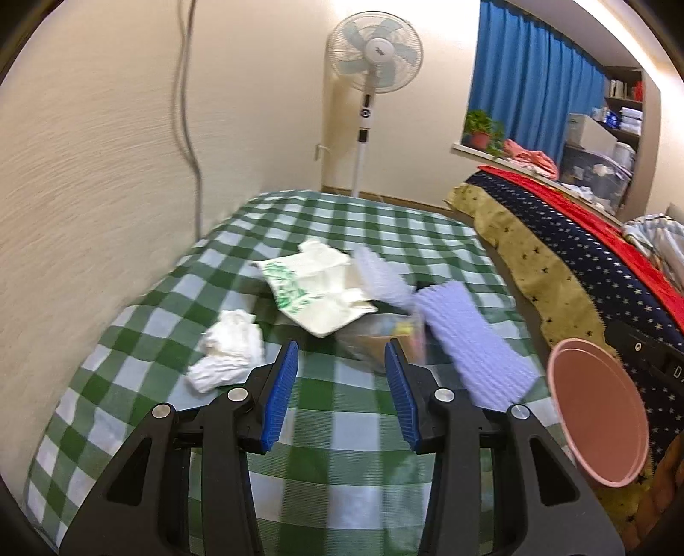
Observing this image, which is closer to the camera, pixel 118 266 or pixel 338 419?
pixel 338 419

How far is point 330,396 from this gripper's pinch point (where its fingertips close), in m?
0.077

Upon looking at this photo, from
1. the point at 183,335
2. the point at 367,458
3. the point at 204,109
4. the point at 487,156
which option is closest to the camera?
the point at 367,458

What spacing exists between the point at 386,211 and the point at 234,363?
1.422 feet

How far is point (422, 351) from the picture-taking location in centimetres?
20.8

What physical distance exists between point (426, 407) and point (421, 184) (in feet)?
5.244

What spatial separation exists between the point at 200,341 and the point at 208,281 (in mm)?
85

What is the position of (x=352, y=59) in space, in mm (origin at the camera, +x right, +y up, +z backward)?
(44, 972, -866)

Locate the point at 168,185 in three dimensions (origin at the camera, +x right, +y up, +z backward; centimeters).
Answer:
(-21.7, 11.7, -26.2)

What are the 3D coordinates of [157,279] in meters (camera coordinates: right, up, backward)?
(-0.236, 0.000, -0.276)

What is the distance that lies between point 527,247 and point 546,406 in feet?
1.769

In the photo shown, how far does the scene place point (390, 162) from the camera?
1.416 meters

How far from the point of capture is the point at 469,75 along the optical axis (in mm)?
1049

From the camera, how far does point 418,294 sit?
246 mm

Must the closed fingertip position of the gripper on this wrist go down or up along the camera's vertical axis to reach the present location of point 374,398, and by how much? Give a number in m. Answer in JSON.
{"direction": "down", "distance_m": 0.057}

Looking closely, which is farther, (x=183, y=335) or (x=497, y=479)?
(x=183, y=335)

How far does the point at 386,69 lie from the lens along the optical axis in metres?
0.910

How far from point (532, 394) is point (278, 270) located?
271mm

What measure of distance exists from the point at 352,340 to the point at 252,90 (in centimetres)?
48.9

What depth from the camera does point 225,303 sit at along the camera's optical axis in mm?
243

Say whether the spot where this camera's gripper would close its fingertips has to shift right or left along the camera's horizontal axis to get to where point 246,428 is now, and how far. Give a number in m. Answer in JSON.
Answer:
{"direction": "left", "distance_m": 0.028}

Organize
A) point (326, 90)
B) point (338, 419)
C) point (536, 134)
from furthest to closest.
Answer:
point (536, 134)
point (326, 90)
point (338, 419)

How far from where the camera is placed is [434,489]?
1.80 inches

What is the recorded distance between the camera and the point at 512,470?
4.5cm

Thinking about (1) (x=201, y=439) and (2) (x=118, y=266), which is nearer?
(1) (x=201, y=439)

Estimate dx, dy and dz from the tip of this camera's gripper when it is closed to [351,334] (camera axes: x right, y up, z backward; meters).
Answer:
(0.008, -0.010, -0.084)

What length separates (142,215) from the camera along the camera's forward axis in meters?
0.229
